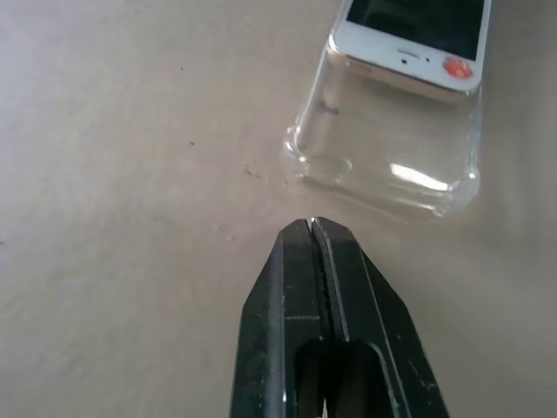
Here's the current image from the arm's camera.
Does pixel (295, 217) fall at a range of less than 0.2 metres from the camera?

Yes.

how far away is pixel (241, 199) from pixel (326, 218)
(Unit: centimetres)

~3.0 centimetres.

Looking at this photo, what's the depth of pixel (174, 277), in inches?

~4.0 inches.

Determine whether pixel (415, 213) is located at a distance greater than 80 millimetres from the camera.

Yes.

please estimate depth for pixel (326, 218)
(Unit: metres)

~0.119 metres.

